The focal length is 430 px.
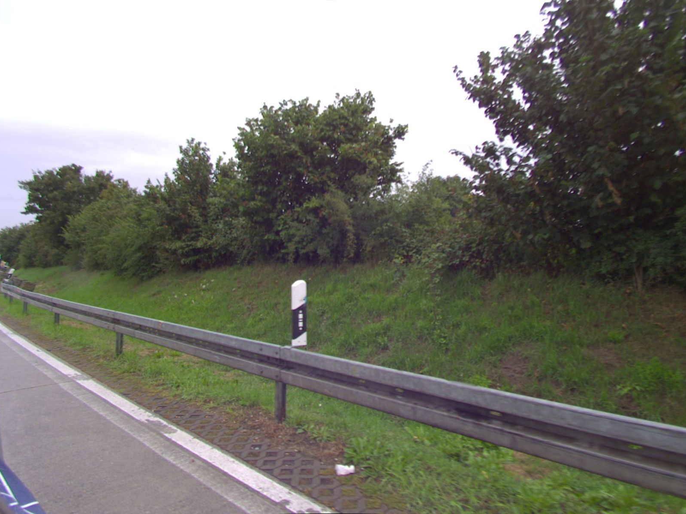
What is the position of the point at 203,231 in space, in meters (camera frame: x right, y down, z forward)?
(-4.49, -0.80, 13.66)

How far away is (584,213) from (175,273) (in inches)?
520

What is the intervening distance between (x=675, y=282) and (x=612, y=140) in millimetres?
2001

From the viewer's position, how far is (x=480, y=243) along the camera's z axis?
25.1ft

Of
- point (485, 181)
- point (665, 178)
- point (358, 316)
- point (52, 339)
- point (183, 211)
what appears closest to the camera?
point (665, 178)

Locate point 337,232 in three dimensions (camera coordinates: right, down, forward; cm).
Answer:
(-13, -53, 957)

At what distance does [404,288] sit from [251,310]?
364 centimetres

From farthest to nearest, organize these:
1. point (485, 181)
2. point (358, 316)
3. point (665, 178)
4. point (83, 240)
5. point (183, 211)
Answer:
point (83, 240)
point (183, 211)
point (358, 316)
point (485, 181)
point (665, 178)

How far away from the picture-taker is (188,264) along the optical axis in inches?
597

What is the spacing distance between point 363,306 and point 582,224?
12.5 ft

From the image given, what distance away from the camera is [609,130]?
17.1 ft

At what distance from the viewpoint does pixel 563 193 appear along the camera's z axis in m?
5.92

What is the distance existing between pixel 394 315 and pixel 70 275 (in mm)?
30989

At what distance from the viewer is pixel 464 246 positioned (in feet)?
25.1

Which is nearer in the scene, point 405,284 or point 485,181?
point 485,181

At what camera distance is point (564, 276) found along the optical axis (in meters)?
6.47

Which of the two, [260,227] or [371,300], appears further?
[260,227]

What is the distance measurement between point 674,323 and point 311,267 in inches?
273

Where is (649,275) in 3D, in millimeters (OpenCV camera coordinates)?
(4047, 231, 5747)

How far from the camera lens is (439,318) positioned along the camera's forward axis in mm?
6434

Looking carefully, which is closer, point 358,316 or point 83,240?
point 358,316

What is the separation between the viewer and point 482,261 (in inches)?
290

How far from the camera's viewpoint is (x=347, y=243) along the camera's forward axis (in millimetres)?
9592
